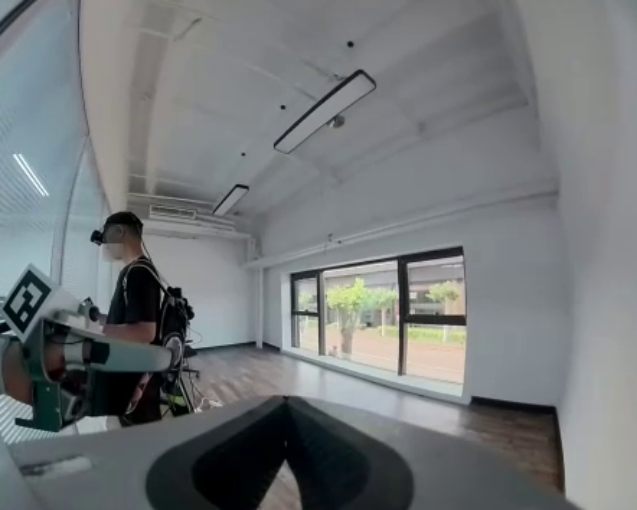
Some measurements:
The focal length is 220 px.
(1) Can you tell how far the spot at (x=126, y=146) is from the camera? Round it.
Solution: 215 cm.
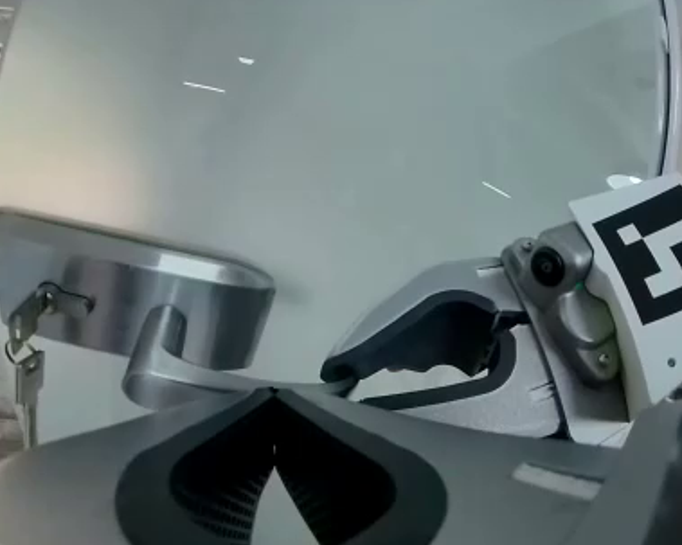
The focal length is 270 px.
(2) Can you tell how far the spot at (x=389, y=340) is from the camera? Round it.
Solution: 14 cm.
